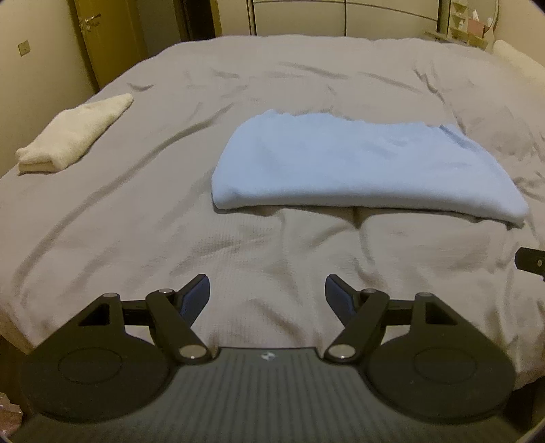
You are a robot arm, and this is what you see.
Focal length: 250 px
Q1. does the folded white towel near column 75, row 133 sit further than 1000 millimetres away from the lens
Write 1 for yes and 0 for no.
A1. 0

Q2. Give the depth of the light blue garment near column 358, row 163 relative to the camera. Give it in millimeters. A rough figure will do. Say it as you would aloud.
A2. Two hundred seventy-nine millimetres

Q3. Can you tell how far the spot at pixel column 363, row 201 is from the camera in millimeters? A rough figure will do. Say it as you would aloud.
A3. Two hundred forty-five millimetres

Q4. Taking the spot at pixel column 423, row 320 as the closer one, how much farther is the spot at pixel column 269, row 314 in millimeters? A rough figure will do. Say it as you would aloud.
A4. One hundred twenty-seven millimetres

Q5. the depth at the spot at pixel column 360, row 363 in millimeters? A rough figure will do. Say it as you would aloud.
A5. Sixty-one millimetres

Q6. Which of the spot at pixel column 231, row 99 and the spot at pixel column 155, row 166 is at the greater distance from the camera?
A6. The spot at pixel column 231, row 99

